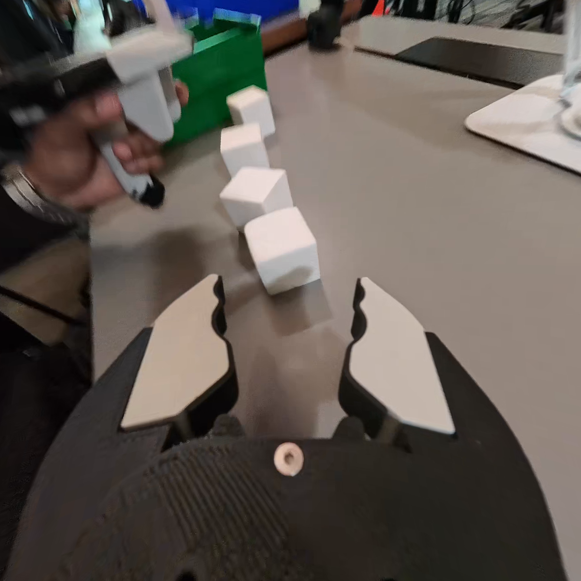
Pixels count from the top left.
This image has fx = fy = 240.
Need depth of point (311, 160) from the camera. About 12.8 inches from the camera.
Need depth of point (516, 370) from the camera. About 6.1 inches from the camera.
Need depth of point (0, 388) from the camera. About 8.7 inches from the camera.
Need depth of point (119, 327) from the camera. About 9.1 inches from the camera.
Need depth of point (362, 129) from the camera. About 13.4 inches from the camera.
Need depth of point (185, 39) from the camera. About 6.7 inches from the camera.
